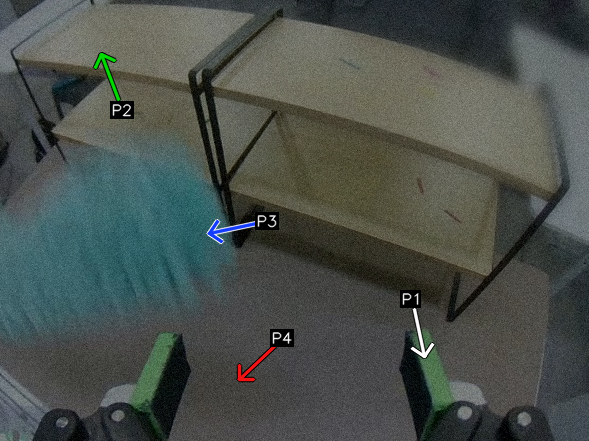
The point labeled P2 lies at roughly 46.3 cm from the camera.
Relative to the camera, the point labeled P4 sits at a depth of 54.6 cm.
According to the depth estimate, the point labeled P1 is 11.0 cm from the camera.
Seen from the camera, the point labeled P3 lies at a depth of 20.2 cm.
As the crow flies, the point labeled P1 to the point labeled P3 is 13.1 cm.
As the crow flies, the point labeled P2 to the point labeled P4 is 52.5 cm.
